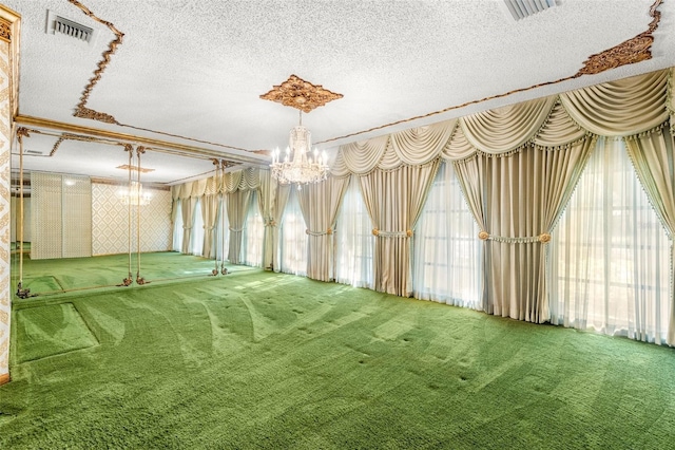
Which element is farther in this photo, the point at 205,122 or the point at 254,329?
the point at 205,122

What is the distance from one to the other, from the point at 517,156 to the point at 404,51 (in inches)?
86.7

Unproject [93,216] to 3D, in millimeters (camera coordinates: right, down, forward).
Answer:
(-7738, -284, 9922)

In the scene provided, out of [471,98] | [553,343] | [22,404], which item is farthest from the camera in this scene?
[471,98]

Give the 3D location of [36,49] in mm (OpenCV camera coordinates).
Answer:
(-2590, -1511, 2693)

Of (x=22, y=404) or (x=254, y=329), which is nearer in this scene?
(x=22, y=404)

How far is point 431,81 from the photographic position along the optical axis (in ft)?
10.9

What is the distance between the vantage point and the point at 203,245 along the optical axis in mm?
10031

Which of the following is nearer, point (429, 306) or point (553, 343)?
point (553, 343)

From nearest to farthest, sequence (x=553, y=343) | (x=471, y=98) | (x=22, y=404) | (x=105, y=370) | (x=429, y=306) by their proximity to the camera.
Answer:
(x=22, y=404) < (x=105, y=370) < (x=553, y=343) < (x=471, y=98) < (x=429, y=306)

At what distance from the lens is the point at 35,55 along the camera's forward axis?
2.80m

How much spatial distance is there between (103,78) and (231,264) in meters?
5.95

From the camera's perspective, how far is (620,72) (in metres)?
3.11

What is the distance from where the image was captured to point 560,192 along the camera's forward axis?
3600 mm

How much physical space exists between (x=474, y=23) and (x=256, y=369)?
321 centimetres

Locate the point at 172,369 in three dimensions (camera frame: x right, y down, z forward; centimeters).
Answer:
(-136, 119, 258)

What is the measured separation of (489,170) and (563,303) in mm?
1840

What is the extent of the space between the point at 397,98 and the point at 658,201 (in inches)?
112

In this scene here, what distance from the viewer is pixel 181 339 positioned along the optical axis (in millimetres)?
3207

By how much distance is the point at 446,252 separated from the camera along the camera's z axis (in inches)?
184

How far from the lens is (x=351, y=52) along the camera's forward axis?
2748 millimetres

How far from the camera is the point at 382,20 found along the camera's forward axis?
2326mm

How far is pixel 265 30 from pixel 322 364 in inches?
108
